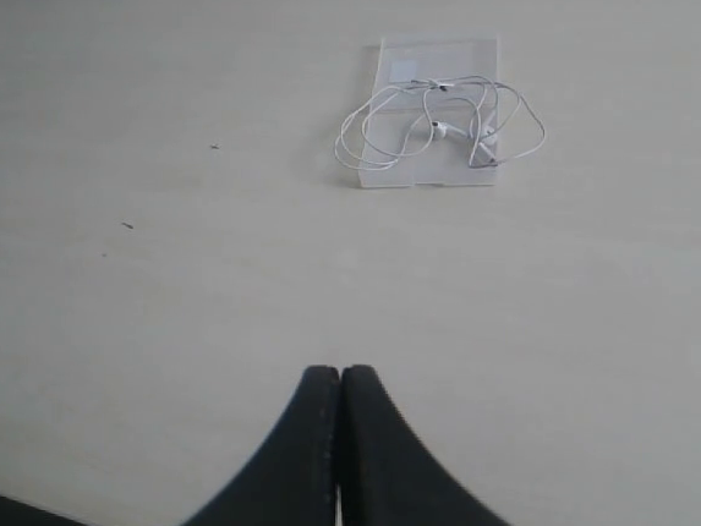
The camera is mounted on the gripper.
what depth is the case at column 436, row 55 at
about 56.8 centimeters

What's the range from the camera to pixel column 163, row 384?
about 41.8 centimeters

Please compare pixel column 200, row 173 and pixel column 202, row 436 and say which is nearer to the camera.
pixel column 202, row 436

